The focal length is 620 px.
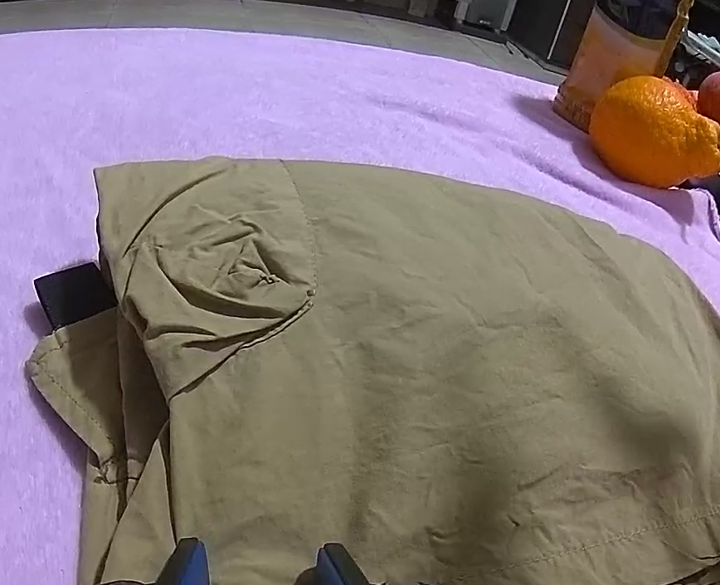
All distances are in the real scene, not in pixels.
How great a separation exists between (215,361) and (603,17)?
0.512 m

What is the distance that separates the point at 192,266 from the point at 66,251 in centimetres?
9.7

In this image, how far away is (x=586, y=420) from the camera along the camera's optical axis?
0.194 metres

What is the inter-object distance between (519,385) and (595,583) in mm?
67

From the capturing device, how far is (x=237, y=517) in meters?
0.149

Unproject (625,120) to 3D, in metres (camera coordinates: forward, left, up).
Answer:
(0.462, -0.219, 0.148)

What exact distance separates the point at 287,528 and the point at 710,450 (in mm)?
166

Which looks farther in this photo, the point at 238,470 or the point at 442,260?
the point at 442,260

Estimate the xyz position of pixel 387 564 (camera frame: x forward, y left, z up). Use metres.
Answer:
(0.156, -0.009, -0.073)

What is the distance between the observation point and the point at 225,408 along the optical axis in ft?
0.551

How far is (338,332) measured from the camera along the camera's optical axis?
0.191 meters

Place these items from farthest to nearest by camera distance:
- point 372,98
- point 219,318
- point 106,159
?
1. point 372,98
2. point 106,159
3. point 219,318

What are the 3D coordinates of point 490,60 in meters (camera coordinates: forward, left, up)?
(2.121, -0.493, 0.859)

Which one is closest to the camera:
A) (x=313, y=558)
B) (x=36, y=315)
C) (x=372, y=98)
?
(x=313, y=558)

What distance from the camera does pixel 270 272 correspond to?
19.7 cm

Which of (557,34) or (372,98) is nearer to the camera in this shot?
(372,98)

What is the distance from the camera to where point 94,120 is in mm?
351

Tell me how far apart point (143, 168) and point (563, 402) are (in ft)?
0.562

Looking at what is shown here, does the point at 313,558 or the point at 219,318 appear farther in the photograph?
the point at 219,318

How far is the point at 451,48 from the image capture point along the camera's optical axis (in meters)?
2.100

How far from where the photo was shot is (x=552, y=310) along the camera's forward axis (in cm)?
21.8

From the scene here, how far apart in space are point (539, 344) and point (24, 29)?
6.210ft

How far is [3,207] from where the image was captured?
10.48 inches
